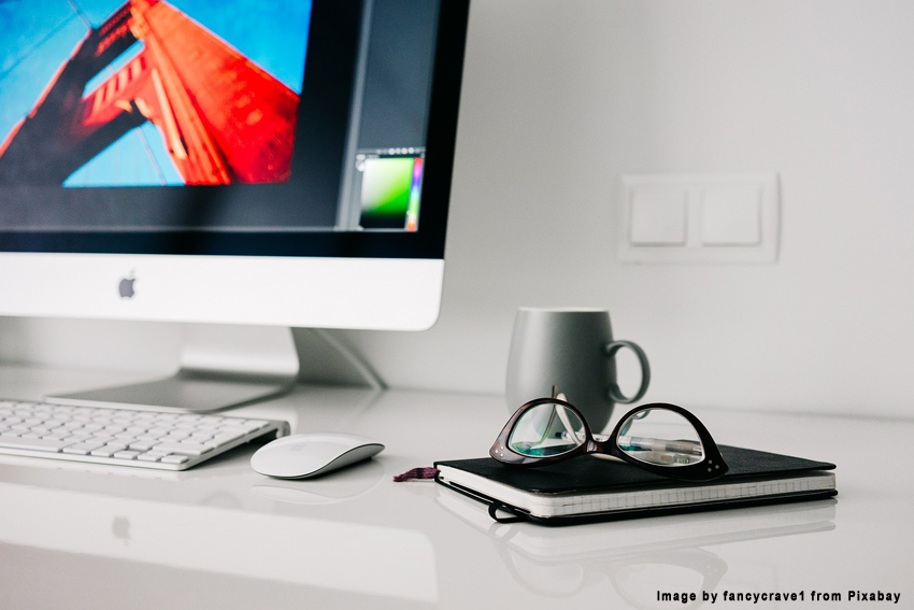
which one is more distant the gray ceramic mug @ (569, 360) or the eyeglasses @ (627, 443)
The gray ceramic mug.

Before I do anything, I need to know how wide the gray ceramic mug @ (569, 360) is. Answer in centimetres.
11.2 cm.

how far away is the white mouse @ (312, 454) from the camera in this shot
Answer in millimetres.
617 mm.

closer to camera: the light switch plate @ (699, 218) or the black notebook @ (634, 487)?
The black notebook.

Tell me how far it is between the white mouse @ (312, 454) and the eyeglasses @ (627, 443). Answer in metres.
0.198 m.

